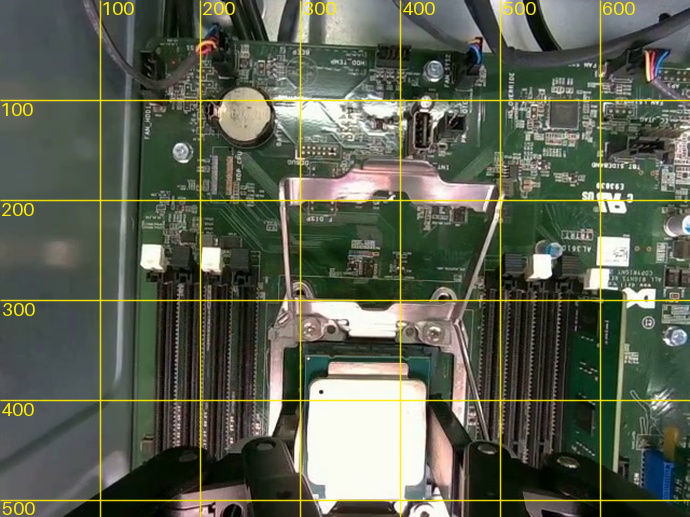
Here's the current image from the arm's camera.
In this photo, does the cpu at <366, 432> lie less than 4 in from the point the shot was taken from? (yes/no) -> no
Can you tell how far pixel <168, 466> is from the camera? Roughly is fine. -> 4 in
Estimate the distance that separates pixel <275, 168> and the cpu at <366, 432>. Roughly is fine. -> 4 in
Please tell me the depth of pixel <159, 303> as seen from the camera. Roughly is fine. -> 6 in
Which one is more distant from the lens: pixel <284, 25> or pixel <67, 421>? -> pixel <284, 25>
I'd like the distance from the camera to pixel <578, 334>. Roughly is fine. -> 6 in
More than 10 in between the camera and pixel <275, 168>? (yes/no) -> no
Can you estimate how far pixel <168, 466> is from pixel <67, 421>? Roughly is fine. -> 2 in
